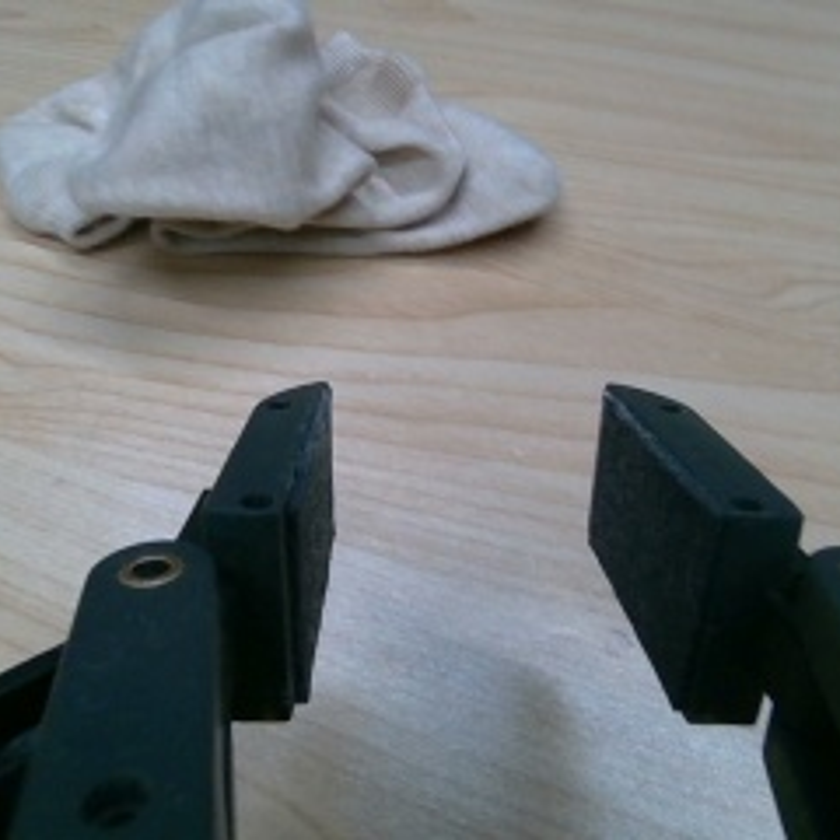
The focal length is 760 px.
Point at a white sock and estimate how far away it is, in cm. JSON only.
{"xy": [250, 138], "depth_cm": 16.0}
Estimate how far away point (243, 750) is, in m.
0.112
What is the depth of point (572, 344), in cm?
17.2
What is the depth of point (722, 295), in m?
0.186
